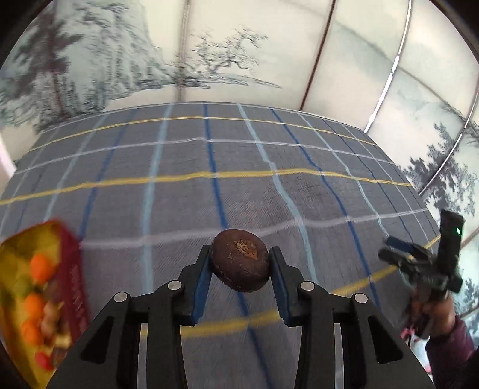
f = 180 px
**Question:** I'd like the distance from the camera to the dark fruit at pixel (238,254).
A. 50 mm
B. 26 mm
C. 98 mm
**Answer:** C. 98 mm

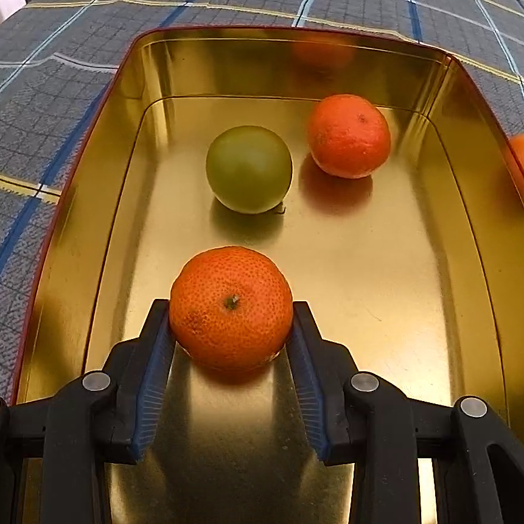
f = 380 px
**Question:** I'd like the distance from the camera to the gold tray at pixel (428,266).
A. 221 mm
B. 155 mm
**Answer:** B. 155 mm

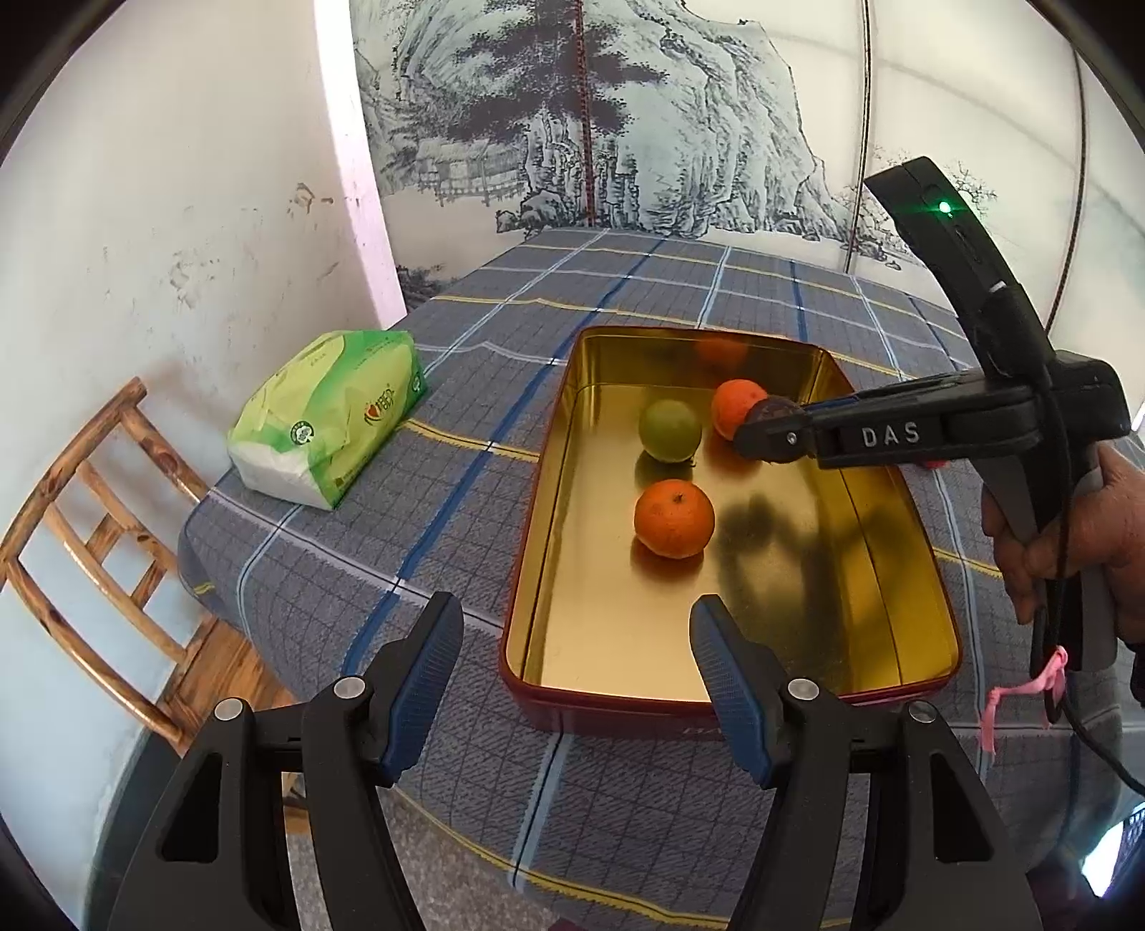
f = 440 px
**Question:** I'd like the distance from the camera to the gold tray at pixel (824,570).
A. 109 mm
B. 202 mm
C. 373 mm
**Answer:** B. 202 mm

